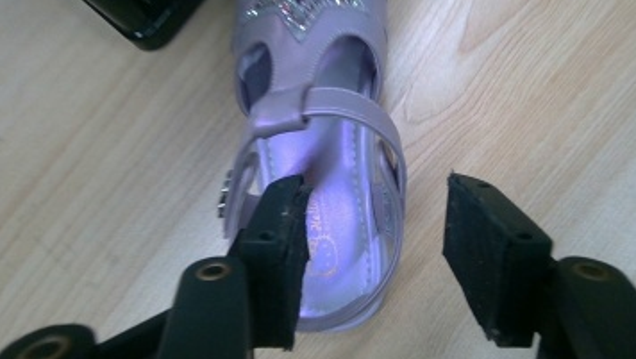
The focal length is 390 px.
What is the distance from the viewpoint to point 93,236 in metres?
0.200

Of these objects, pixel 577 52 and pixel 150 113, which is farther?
pixel 150 113

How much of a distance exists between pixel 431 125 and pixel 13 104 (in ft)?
0.726

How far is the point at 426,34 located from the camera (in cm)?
18.8

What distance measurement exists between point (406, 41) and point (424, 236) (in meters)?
0.095

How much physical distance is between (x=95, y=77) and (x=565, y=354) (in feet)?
0.765

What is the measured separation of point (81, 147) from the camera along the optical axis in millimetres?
207

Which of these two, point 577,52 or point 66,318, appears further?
point 66,318

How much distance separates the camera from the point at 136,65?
0.683ft

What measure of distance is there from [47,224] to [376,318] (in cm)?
17.3

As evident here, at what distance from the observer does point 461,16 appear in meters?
0.187

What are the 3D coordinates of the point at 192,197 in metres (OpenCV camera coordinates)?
(-0.062, 0.009, 0.195)

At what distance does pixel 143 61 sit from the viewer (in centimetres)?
20.8

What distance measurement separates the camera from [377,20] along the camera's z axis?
0.161 m

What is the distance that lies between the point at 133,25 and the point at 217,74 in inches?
1.77

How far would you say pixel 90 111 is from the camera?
0.685 ft

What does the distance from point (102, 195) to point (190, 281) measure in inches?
6.32

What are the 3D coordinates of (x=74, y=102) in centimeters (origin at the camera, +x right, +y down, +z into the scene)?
(-12.9, -4.1, 21.1)

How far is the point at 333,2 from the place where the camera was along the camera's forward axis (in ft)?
0.487

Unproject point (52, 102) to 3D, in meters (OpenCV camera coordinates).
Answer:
(-0.141, -0.041, 0.213)

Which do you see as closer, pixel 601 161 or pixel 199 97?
pixel 601 161
